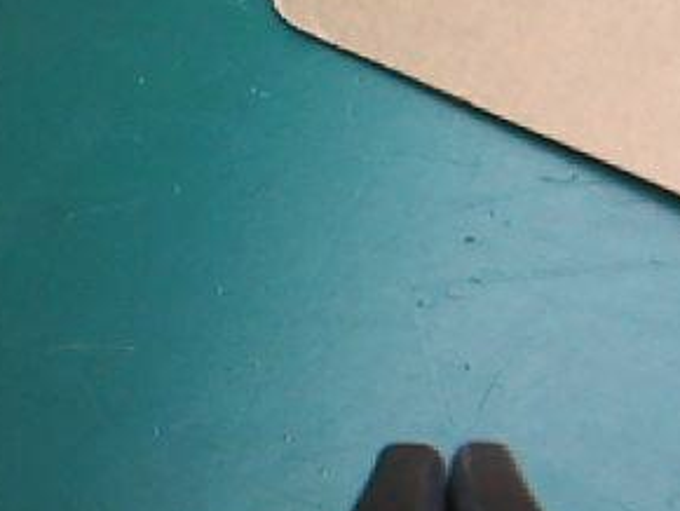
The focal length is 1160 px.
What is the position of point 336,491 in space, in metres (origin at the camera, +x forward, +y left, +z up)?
(0.212, 0.000, -0.043)

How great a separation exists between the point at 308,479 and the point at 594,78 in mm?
95

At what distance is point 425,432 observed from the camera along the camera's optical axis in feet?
0.70

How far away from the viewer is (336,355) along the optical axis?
219 mm

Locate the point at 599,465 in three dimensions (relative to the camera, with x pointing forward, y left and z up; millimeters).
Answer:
(207, -47, -38)

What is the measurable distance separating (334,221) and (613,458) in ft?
0.23

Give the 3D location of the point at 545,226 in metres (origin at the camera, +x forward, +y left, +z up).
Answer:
(0.221, -0.040, 0.006)

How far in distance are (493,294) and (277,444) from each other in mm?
49

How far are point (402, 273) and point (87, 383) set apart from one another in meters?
0.06

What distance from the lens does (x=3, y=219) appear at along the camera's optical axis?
23.5 centimetres

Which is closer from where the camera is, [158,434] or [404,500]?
[404,500]

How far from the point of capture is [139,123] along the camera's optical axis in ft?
0.78

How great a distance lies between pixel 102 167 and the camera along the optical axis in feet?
0.77

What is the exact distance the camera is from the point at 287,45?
23.9cm

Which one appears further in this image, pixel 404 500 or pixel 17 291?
pixel 17 291

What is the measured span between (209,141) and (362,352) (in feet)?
0.18

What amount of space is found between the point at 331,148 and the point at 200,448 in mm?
63

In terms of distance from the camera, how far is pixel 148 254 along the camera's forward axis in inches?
9.02

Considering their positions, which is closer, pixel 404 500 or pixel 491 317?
pixel 404 500

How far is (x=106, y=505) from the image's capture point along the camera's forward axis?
0.22 meters

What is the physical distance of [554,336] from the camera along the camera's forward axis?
0.21 metres
